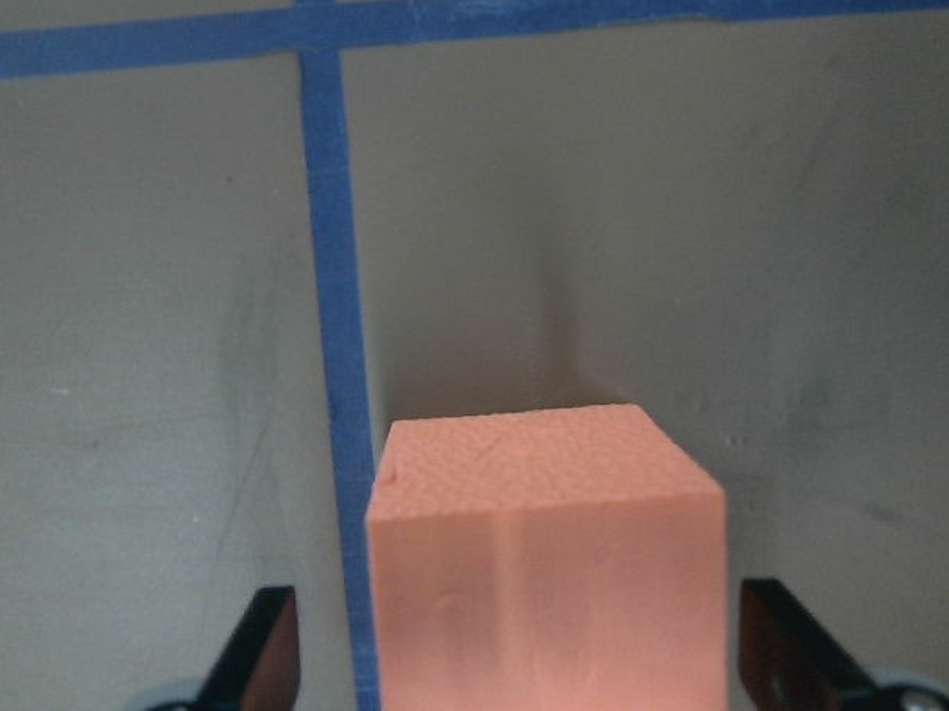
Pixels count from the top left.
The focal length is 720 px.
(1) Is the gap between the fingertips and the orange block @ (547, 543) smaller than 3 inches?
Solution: Yes.
